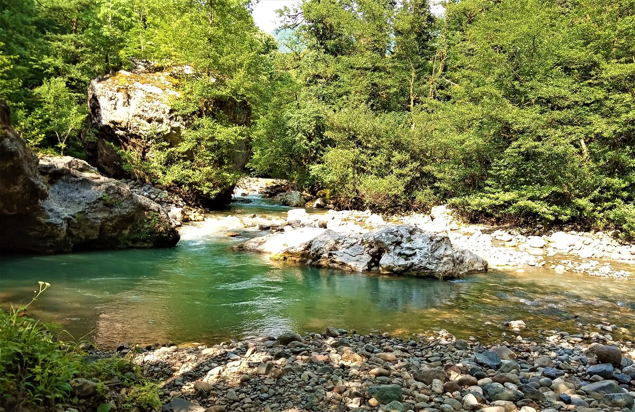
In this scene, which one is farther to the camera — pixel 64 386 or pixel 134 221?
pixel 134 221

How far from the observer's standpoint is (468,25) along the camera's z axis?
101ft

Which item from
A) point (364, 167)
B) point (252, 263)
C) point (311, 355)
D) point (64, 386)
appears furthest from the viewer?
point (364, 167)

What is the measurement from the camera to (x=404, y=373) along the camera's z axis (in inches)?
167

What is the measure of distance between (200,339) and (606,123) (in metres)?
17.9

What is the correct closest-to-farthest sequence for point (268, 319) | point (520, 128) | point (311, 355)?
point (311, 355), point (268, 319), point (520, 128)

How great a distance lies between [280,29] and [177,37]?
16.6m

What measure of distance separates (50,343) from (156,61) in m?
21.1

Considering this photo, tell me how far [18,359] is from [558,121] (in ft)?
65.1

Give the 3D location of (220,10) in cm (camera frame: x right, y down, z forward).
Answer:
(-516, -1042, 1914)

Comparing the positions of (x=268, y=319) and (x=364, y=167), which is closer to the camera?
(x=268, y=319)

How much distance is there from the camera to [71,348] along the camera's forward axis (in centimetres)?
412

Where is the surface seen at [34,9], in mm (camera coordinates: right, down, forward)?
(-16885, -11704, 21391)

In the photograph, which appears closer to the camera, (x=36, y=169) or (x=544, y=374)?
(x=544, y=374)

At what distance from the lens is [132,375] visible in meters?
3.46

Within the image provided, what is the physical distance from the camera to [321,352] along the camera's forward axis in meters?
4.90

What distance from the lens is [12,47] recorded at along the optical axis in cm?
1816

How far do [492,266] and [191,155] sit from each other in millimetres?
14888

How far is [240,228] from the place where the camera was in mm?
16328

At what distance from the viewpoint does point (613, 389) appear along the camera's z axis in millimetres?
3932

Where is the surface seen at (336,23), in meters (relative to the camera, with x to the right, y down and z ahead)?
(1.64, -15.57, 30.52)

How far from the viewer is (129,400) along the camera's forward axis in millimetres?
3010

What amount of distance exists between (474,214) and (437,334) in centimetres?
1436
